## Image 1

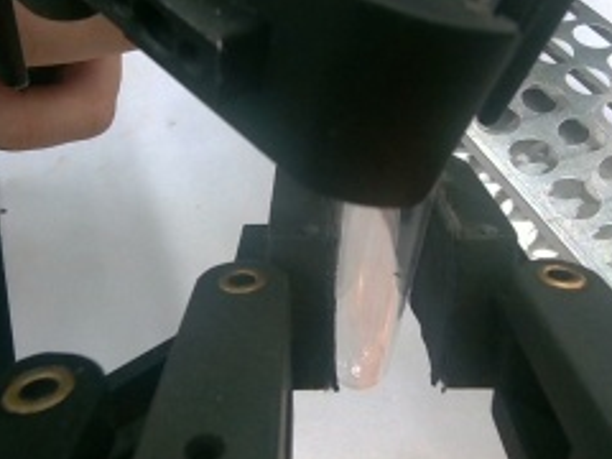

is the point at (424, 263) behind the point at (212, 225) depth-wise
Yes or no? no
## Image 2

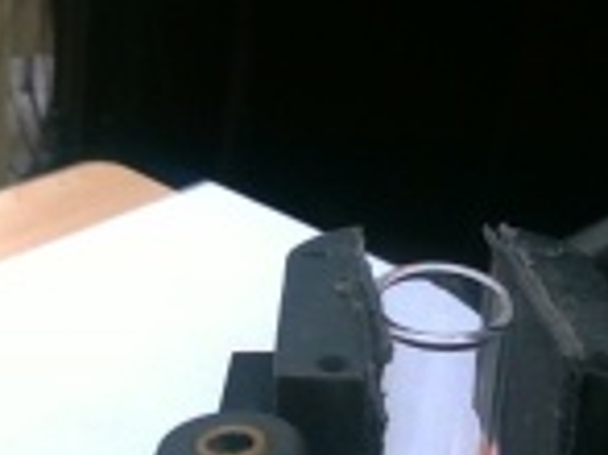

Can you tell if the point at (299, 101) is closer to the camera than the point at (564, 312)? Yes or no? no
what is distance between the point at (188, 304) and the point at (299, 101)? Somewhere around 36.2 inches.
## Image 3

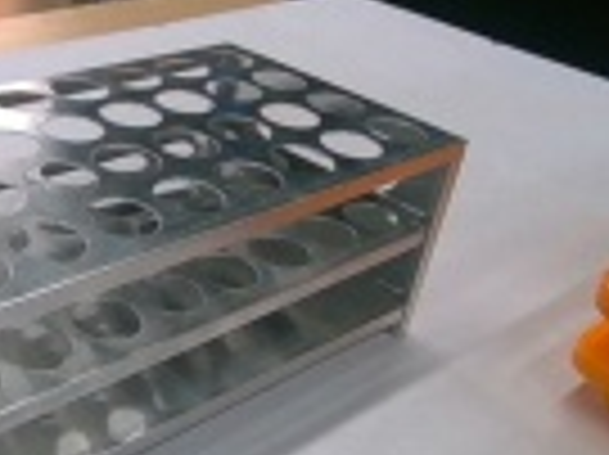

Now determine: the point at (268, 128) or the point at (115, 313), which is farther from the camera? It's the point at (268, 128).
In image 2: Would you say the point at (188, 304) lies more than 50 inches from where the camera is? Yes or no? no
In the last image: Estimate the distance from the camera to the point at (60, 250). Around 8.8 inches.
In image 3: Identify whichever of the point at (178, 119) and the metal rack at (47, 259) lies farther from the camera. That's the point at (178, 119).
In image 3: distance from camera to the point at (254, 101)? It's roughly 12.8 inches from the lens.
